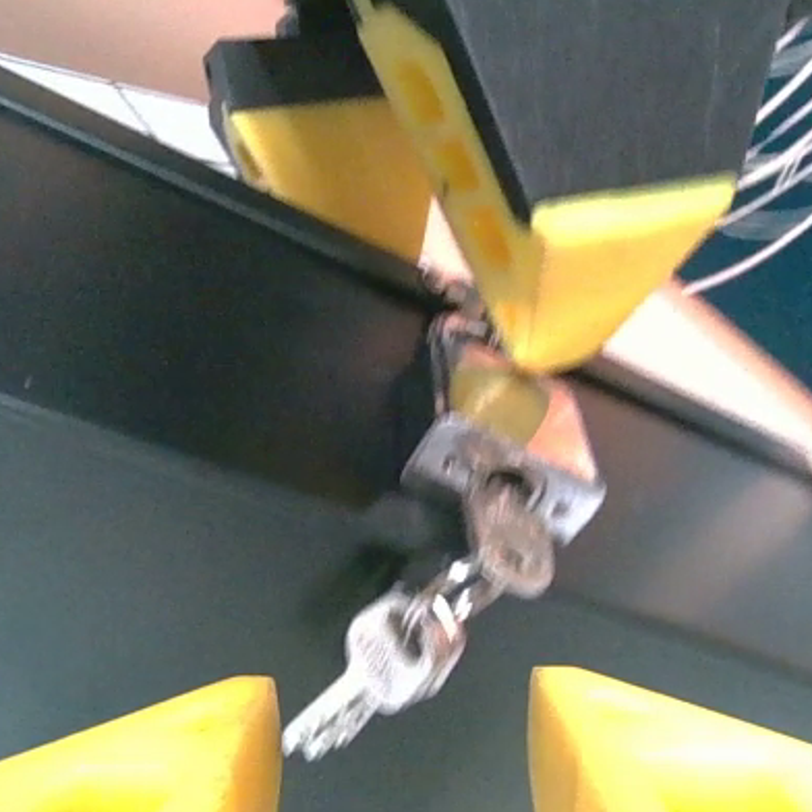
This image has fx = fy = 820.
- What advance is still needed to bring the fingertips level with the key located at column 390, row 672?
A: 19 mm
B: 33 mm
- A
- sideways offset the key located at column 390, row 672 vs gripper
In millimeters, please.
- 1 mm left
